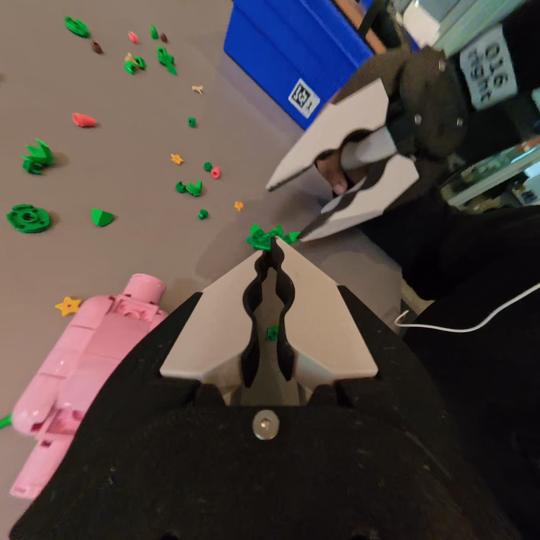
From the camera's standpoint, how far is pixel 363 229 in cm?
32.7

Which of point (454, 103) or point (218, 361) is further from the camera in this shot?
point (454, 103)

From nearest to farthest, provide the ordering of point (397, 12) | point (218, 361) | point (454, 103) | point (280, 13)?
point (218, 361), point (454, 103), point (280, 13), point (397, 12)

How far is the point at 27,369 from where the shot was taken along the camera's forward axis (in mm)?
102

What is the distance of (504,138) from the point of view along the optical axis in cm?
124.8

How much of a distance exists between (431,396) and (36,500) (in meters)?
0.089

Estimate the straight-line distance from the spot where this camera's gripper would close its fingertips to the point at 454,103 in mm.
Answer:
171

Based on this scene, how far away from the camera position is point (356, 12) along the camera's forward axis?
1097 mm

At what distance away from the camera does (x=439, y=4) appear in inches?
163.03

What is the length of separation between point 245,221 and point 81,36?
0.212m

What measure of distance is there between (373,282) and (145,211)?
26.4 cm

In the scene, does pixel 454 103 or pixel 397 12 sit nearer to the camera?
pixel 454 103

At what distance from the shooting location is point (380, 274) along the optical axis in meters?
0.310

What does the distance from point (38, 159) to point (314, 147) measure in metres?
0.163

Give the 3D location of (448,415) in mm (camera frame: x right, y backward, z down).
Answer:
(141, -179, 115)

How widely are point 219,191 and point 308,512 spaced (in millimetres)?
214

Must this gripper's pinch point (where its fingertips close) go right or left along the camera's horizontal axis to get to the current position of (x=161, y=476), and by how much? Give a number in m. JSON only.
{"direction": "left", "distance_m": 0.020}

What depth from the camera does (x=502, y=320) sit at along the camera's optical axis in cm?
19.5

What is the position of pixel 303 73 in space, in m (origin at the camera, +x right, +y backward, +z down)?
(0.047, -0.312, -0.270)

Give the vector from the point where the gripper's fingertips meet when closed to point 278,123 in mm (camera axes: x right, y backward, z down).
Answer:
(12, -177, -200)

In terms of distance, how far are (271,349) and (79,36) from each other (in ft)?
1.020

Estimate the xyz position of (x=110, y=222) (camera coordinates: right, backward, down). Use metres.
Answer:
(-0.104, -0.148, -0.031)

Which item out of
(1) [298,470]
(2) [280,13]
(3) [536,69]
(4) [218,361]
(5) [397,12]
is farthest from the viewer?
(5) [397,12]

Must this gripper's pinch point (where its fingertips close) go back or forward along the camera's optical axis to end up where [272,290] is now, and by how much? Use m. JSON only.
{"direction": "forward", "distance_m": 0.044}

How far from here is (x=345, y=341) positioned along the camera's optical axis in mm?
74

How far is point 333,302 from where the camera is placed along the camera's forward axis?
90 millimetres
